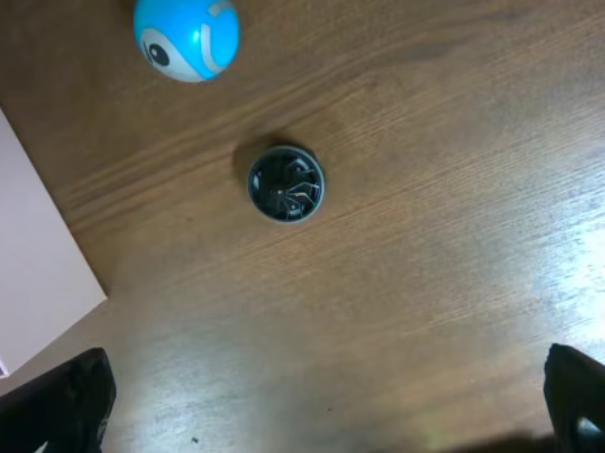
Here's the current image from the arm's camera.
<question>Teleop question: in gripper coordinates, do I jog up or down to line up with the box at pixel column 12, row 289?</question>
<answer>down</answer>
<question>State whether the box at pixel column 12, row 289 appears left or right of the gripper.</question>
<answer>left</answer>
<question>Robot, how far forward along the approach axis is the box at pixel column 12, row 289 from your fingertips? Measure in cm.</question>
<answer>14.3 centimeters</answer>
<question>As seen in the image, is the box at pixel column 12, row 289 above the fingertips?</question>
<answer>yes</answer>
